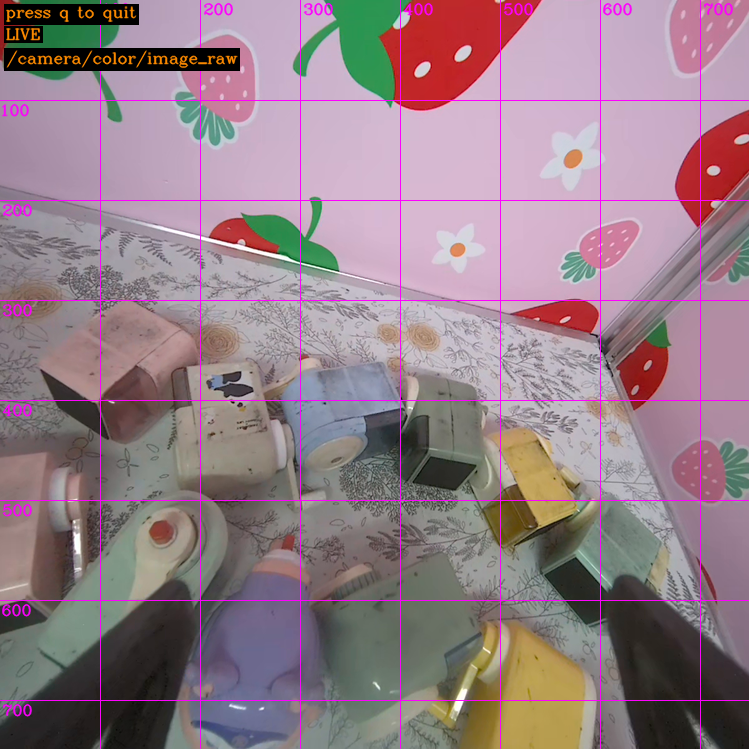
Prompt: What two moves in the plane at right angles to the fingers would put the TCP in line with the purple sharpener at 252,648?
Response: Correction is 70 millimeters to the left and 111 millimeters down.

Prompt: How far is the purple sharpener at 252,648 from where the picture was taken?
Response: 198 millimeters from the camera.

